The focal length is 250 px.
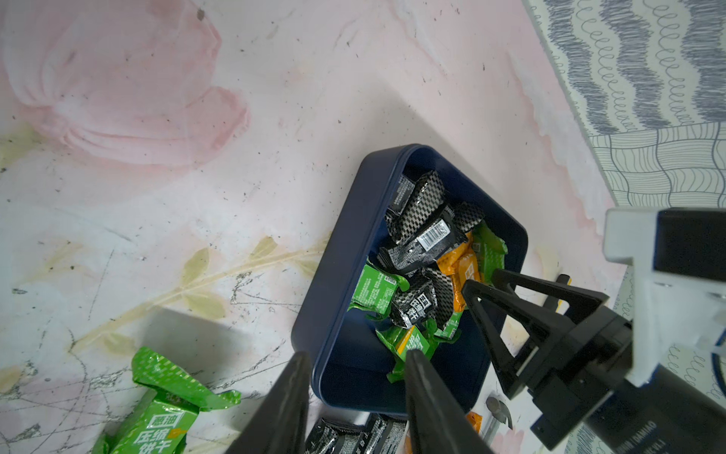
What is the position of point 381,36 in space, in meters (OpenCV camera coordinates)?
(0.021, -0.152, 0.223)

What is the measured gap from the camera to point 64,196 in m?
0.140

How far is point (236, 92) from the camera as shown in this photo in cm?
17.4

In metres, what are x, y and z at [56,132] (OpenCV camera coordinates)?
(-0.161, -0.045, 0.136)

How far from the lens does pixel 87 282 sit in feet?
0.486

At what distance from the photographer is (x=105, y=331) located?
15.5cm

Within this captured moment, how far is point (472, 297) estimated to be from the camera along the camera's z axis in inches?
8.63

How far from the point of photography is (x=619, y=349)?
0.153 m

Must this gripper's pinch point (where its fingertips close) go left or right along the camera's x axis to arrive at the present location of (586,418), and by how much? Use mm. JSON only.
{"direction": "right", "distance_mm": 125}

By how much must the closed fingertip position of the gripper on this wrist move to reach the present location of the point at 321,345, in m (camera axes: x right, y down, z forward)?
(-0.023, 0.024, 0.068)

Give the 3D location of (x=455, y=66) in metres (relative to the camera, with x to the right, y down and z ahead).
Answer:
(0.103, -0.153, 0.269)

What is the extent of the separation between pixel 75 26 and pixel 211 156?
85 mm

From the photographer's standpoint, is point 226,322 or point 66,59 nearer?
point 66,59

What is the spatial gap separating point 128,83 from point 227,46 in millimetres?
61

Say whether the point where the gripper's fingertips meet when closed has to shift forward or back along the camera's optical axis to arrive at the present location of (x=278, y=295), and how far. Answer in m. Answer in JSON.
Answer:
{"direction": "forward", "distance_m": 0.108}

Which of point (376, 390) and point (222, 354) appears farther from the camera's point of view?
point (376, 390)

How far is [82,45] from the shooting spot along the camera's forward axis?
0.137 meters

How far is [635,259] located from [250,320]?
245mm

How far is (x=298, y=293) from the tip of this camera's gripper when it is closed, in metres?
0.126

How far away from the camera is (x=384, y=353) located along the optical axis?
26.2cm

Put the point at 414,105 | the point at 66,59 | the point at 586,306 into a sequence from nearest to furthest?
the point at 66,59 → the point at 586,306 → the point at 414,105

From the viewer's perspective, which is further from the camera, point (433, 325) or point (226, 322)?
point (433, 325)

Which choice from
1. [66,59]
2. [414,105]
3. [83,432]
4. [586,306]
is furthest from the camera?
[414,105]

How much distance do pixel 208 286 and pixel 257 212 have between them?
0.058 m

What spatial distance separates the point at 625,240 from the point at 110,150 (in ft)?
0.968

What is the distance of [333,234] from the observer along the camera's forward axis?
217 mm

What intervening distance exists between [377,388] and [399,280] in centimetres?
9.3
